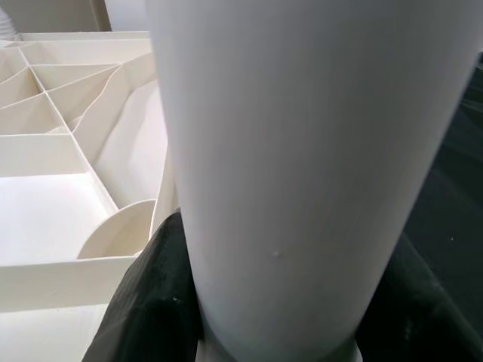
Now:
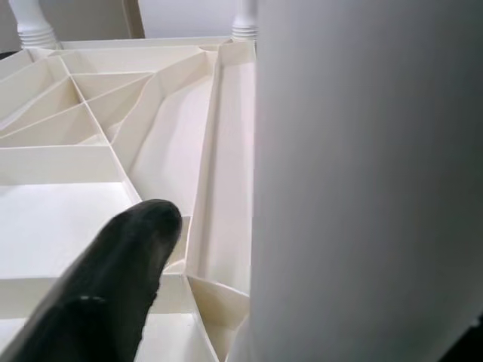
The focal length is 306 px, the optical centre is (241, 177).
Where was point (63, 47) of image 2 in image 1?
[22, 39]
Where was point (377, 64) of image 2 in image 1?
out of view
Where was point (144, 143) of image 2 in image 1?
[109, 133]
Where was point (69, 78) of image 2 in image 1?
[29, 68]
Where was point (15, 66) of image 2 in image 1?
out of view
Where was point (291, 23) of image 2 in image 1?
out of view
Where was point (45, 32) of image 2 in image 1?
[2, 22]
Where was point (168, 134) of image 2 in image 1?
[134, 123]
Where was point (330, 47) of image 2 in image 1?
out of view
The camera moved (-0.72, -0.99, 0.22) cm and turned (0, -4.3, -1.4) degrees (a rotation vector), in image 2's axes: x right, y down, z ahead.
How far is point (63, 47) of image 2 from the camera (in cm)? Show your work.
Match in image 1: (22, 39)
Lens distortion: small
Without the rotation = (22, 39) rotated by (0, 4.3, 1.4) degrees = (58, 41)
Disparity in y = 41 - 47 = -6 px, too small to triangulate
Estimated depth: about 41.9 cm
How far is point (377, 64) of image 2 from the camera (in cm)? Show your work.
Match in image 1: out of view, so can't triangulate
Estimated depth: about 4.1 cm
